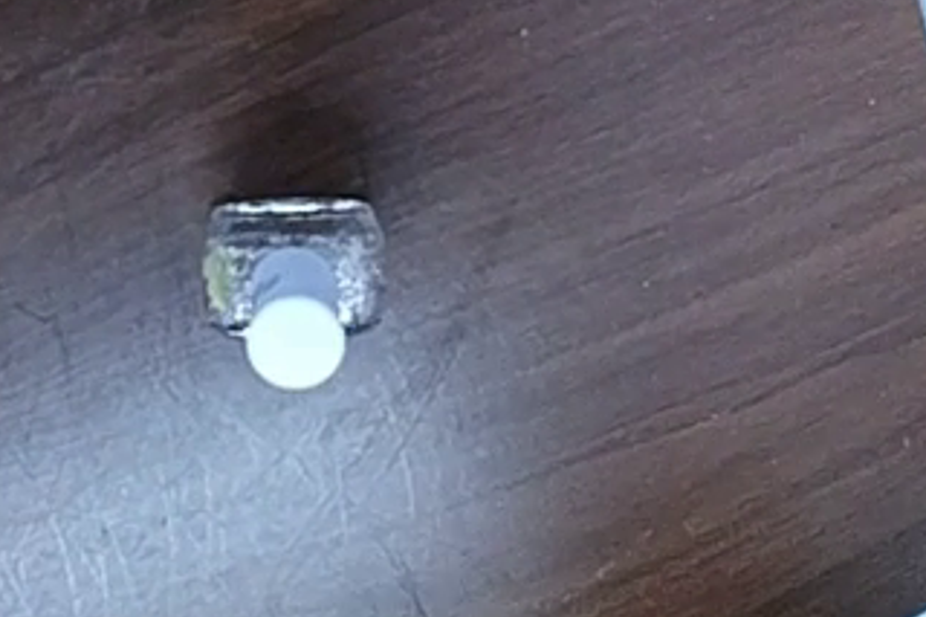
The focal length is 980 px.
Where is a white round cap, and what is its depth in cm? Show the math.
Location: (296, 337)
Edges: (247, 343), (345, 343)
Size in pixels = 345 − 247 = 98 px
True size ≈ 1.5 cm
Depth = focal length × true size / size in pixels = 980 × 1.5 / 98 = 15.0 cm
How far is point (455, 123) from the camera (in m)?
0.215
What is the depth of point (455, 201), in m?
0.218
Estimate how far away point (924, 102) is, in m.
0.221
